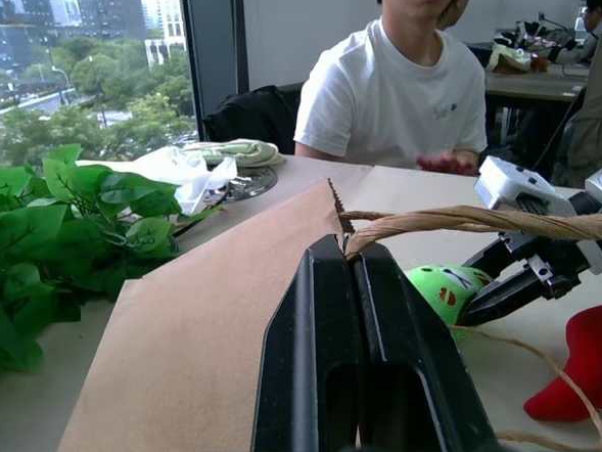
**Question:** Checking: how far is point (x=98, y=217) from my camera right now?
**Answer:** 39.9 centimetres

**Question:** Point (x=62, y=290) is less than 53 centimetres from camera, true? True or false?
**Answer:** True

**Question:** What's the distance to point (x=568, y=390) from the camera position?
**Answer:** 25.1 centimetres

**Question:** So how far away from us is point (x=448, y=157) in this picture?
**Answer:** 89.8 centimetres

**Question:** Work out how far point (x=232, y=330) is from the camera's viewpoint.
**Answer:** 13.3 centimetres

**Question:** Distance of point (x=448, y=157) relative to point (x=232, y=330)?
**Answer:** 86.3 centimetres

